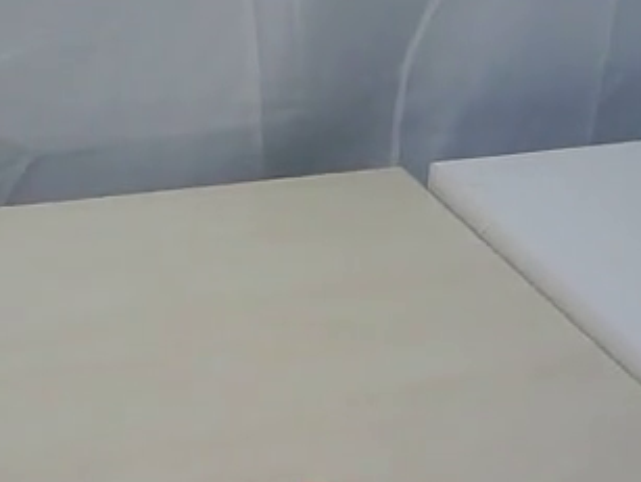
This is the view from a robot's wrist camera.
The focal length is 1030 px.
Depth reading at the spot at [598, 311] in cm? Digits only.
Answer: 60.0
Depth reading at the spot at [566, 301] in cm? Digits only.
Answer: 62.2
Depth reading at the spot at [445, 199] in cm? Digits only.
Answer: 76.0
